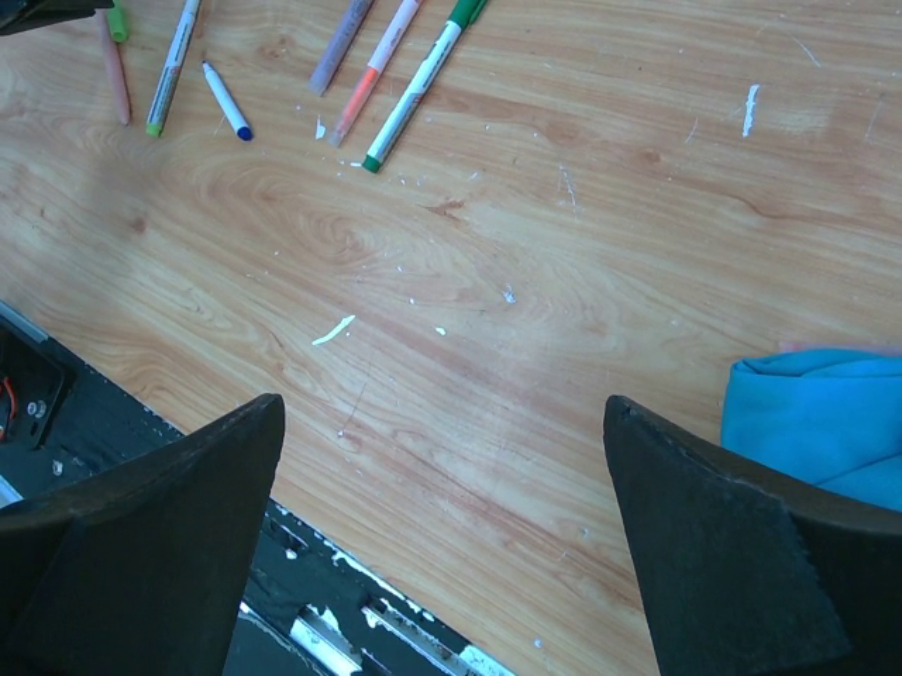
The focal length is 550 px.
Measured at the fingertips, my distance to the purple pen at (340, 41) is 302mm.
The straight-line distance between the gripper tips and the teal cloth at (812, 414) is 152mm.
In the gripper's forward direction, the gap from the tips to the green-topped pen at (453, 31) measures 264mm.
Relative to the jaws, the side-to-side position of the green-topped pen at (453, 31) is 10mm to the right.
